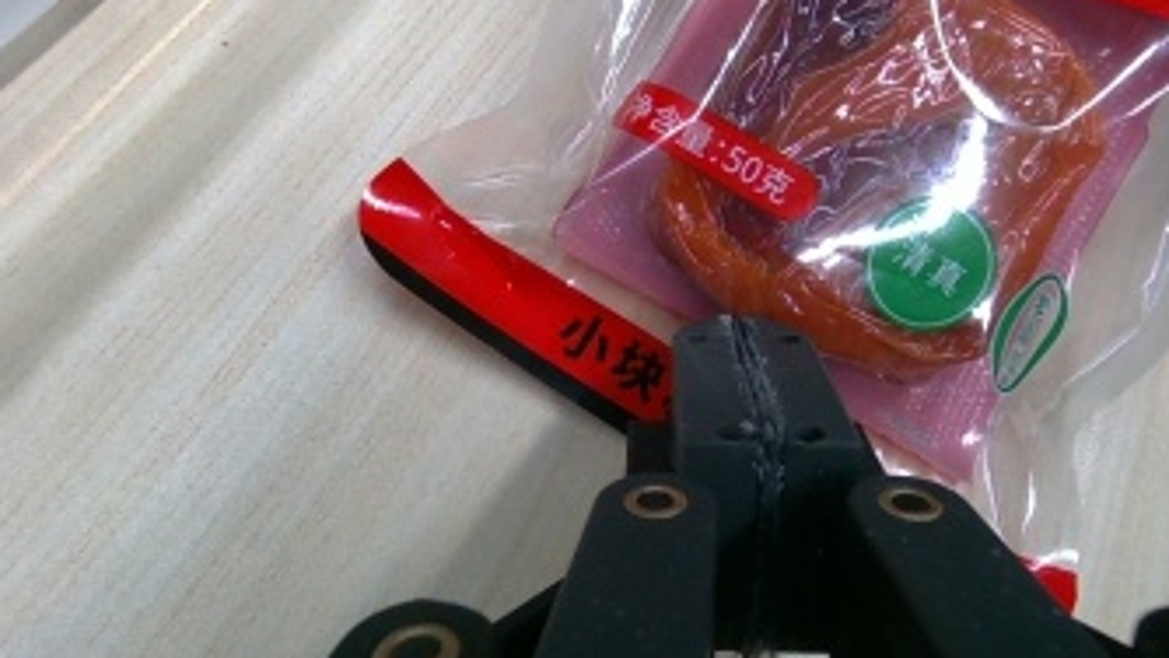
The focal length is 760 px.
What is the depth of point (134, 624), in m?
0.091
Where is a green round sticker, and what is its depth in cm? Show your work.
Pixel: (932, 260)
Edge pixels: (932, 211), (932, 327)
Size in pixels = 327 - 211 = 116 px
Physical size ≈ 1.8 cm
Depth = focal length * physical size / size in pixels = 760 * 1.8 / 116 = 11.8 cm
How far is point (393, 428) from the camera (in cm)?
10.5
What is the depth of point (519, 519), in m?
0.104
